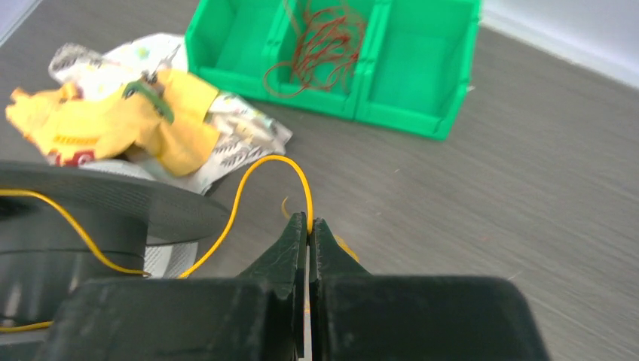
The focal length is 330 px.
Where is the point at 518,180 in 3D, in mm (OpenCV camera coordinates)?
(267, -5, 426)

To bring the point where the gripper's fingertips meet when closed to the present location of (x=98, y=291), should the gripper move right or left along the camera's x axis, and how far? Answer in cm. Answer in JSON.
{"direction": "left", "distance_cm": 2.0}

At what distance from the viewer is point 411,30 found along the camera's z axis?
0.477 meters

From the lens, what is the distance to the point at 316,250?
0.330 ft

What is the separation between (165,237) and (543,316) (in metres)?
0.428

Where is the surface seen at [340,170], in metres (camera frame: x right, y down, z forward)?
(0.034, -0.020, 0.450)

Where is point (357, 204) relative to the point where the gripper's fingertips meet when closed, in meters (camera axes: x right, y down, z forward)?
(0.059, 0.009, 0.287)

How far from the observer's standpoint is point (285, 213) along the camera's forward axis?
17.38 inches

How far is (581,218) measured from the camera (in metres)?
0.408

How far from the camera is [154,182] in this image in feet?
0.530

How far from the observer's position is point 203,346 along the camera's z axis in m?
0.031

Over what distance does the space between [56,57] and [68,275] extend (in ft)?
1.578

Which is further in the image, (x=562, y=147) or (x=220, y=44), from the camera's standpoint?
(x=220, y=44)

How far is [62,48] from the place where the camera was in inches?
19.45

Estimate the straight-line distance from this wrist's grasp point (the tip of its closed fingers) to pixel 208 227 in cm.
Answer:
11.6

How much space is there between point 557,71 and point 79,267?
1.931 feet

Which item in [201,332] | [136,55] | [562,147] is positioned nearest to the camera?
[201,332]

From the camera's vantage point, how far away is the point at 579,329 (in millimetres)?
379

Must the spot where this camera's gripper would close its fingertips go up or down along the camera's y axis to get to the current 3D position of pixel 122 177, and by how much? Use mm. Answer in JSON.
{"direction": "up", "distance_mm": 21}

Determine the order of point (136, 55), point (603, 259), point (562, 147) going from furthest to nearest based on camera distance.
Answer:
point (136, 55) → point (562, 147) → point (603, 259)

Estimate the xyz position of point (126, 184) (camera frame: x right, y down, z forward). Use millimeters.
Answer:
(-90, 0, 155)

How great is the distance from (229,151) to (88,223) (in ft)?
0.980

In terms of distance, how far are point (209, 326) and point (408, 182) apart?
1.405 ft

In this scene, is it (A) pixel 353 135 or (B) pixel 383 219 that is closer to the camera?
(B) pixel 383 219

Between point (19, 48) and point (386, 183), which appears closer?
point (386, 183)

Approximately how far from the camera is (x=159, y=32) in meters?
0.530

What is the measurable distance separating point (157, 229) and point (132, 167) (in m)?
0.217
